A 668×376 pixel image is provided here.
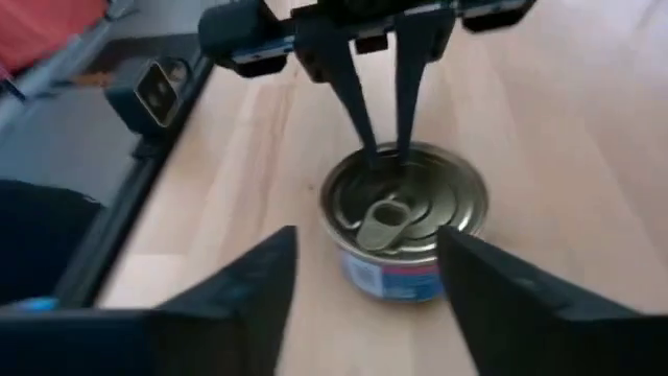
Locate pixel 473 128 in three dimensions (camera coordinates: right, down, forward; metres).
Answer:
(0.111, -0.048, 0.272)

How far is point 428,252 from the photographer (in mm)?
168

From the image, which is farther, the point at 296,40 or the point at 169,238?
the point at 169,238

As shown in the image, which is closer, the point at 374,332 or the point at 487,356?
the point at 487,356

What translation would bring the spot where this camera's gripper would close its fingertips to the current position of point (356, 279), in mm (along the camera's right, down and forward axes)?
(2, 31, 80)

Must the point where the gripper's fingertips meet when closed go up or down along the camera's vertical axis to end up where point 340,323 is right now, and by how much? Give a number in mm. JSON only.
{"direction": "down", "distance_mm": 57}

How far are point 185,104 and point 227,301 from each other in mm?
296

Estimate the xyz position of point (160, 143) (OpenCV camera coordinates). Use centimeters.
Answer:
(-14.6, -3.8, 28.6)

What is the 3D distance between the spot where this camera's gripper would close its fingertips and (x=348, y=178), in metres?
0.101

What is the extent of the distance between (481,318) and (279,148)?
0.223 metres

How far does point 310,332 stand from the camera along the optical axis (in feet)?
0.623

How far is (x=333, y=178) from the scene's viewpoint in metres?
0.205

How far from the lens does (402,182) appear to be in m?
0.203

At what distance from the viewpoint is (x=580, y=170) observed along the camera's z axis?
0.237 metres

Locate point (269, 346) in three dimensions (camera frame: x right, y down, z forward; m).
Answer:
(-0.014, 0.035, 0.075)

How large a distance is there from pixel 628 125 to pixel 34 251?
451 millimetres

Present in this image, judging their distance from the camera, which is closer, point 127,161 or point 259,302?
point 259,302

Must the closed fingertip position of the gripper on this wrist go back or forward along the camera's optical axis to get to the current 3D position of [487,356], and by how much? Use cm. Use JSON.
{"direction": "back", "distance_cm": 3.2}

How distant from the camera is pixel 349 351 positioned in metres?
0.182

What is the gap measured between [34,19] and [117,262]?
253.0cm

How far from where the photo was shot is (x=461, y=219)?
6.99 inches

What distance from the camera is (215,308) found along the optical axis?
60mm

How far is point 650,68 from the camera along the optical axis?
29.5 cm

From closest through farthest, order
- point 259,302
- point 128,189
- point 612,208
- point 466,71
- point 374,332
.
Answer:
point 259,302
point 374,332
point 612,208
point 128,189
point 466,71

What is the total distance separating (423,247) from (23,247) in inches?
11.18

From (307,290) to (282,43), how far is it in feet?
0.481

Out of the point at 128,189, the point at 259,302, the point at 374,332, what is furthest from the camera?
the point at 128,189
